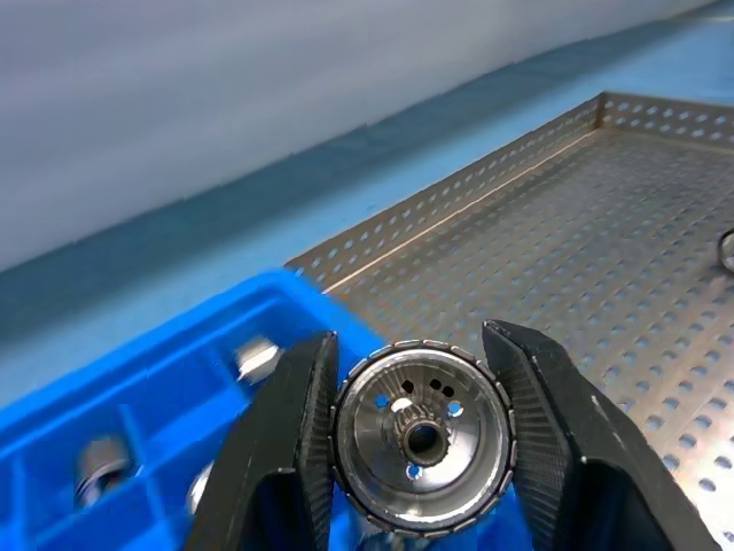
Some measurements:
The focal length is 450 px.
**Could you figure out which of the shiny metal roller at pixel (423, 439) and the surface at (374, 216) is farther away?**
Comparing how far the shiny metal roller at pixel (423, 439) and the surface at (374, 216) are from the camera, the farther is the surface at (374, 216).

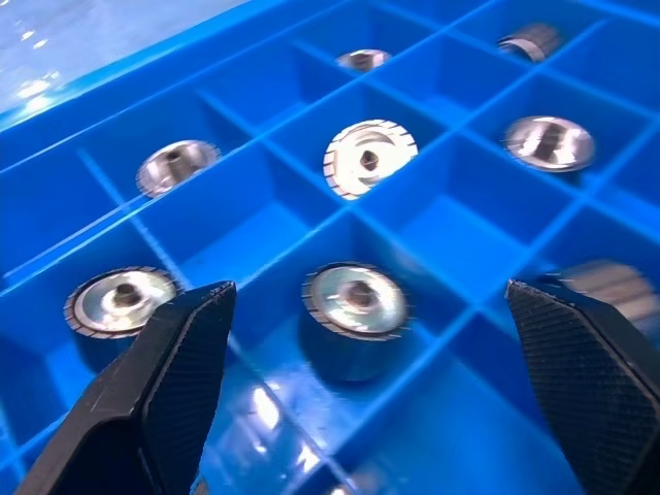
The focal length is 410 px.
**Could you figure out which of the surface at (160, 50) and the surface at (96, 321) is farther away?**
Comparing how far the surface at (160, 50) and the surface at (96, 321) are from the camera, the farther is the surface at (160, 50).

